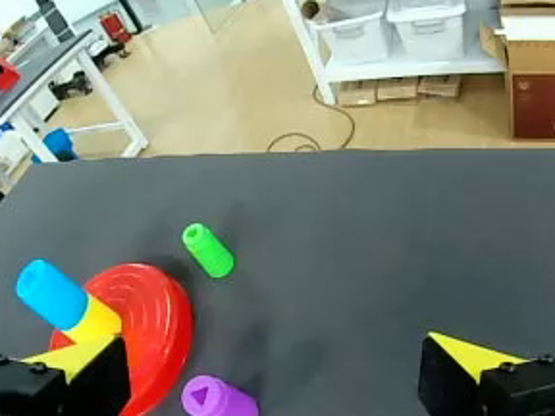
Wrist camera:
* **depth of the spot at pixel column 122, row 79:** 3.20 m
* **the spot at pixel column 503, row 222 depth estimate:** 0.30 m
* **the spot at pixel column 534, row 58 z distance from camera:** 1.04 m
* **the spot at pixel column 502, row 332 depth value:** 0.25 m
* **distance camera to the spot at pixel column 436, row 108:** 1.50 m
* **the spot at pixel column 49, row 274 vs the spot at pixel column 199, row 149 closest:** The spot at pixel column 49, row 274
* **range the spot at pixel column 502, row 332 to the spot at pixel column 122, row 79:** 3.51 m
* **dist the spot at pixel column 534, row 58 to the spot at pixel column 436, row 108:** 0.49 m
